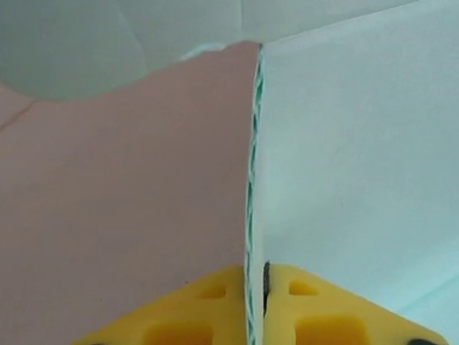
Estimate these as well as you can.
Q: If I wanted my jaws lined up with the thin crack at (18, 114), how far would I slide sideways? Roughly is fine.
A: left by 10cm
